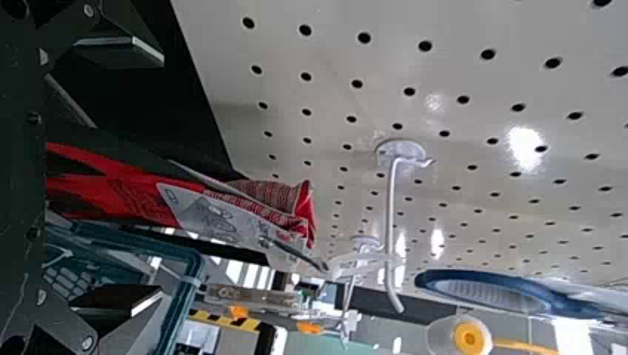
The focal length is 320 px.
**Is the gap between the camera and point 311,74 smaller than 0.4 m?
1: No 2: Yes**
2

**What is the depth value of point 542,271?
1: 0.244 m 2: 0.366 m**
2

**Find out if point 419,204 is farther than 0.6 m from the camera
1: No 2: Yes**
1

